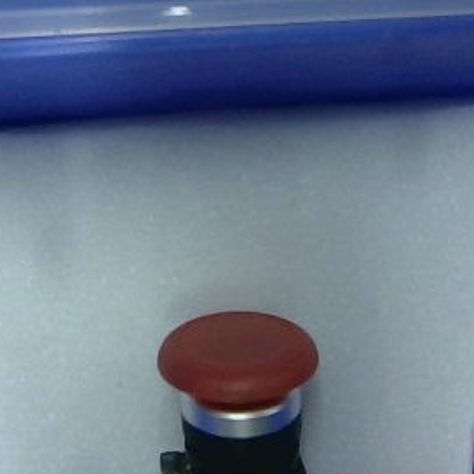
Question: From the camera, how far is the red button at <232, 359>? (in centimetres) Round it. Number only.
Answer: 18

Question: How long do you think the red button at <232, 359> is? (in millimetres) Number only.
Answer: 36

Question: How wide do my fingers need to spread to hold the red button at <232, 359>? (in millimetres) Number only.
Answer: 24

